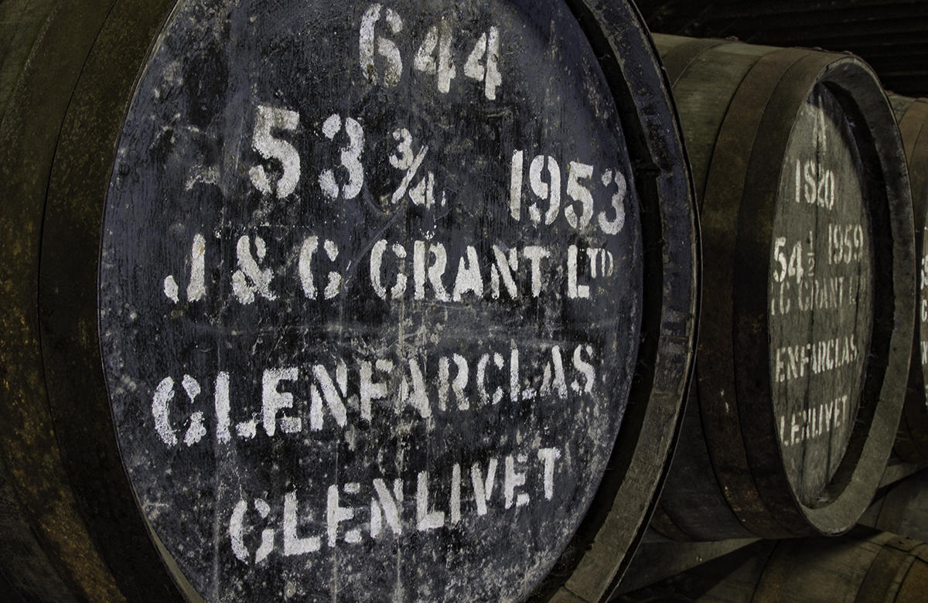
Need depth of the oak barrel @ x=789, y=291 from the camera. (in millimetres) Approx. 1821 millimetres
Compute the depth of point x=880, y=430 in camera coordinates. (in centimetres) Approx. 220.6 centimetres
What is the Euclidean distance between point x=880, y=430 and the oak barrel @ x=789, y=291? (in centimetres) Approx. 54.4 centimetres
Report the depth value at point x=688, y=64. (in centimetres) Approx. 184.8 centimetres
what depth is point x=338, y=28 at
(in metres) Approx. 1.257 metres
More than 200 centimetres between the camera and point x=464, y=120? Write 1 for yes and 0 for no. 0
